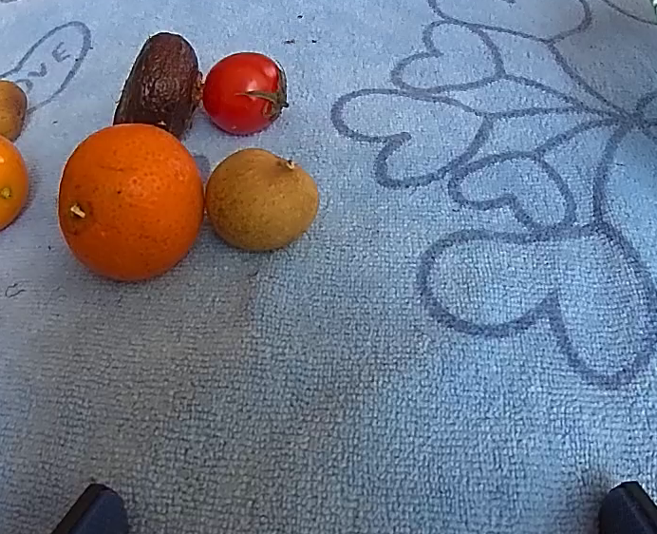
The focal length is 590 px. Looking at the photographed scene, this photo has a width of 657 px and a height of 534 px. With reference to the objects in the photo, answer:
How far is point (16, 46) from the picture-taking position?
254mm

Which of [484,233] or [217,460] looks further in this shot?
[484,233]

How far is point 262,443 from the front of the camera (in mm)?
116

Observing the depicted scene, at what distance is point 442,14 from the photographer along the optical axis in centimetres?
22.9

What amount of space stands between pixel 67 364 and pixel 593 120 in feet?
0.578

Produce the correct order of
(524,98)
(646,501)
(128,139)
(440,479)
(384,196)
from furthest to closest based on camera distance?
(524,98), (384,196), (128,139), (440,479), (646,501)

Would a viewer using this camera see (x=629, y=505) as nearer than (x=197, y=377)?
Yes

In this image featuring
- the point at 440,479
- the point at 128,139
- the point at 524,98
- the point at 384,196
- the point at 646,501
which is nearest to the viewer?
the point at 646,501

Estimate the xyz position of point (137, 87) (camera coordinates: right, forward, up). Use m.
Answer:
(-0.058, 0.165, 0.055)

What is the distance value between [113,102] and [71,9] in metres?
0.113

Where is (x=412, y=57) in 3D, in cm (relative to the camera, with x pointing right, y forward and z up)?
(3.1, 20.8, 7.9)

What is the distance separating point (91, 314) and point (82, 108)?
0.345 feet

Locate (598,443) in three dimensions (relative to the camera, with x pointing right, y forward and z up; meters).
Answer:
(0.056, 0.109, -0.036)

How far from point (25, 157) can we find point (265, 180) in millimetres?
112

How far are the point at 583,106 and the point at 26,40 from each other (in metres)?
0.261

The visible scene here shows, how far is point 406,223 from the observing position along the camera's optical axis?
0.502 ft

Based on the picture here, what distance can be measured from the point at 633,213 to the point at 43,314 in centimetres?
16.5

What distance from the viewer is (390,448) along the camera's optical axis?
113 millimetres

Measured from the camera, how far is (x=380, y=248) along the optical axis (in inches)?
5.85

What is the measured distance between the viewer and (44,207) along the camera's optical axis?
171mm

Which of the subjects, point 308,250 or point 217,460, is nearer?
point 217,460

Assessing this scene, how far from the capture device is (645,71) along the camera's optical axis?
0.202 meters

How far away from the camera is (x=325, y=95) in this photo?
0.641 ft
